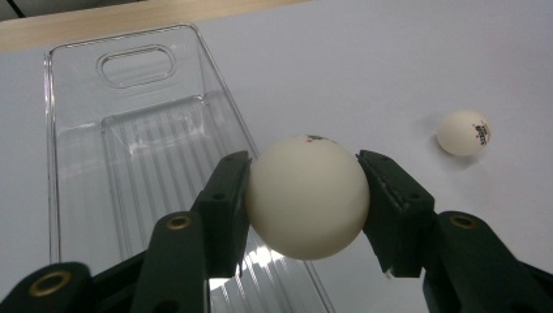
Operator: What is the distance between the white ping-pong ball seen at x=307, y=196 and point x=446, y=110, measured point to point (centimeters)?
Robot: Looks like 27.6 cm.
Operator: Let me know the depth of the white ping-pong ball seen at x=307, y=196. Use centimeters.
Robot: About 7.1 cm.
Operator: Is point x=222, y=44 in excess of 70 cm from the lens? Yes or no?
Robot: No
